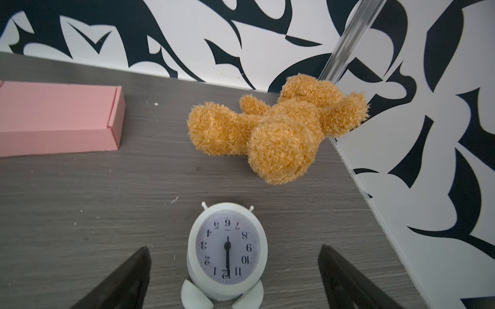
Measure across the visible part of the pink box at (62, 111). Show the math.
Actual span ≈ 11.3 cm
Edge pixels: (62, 83), (62, 153)
Apparent span = 153 − 83 = 70 px
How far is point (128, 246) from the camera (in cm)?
19.9
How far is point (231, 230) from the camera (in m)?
0.199
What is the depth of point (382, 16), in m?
0.370
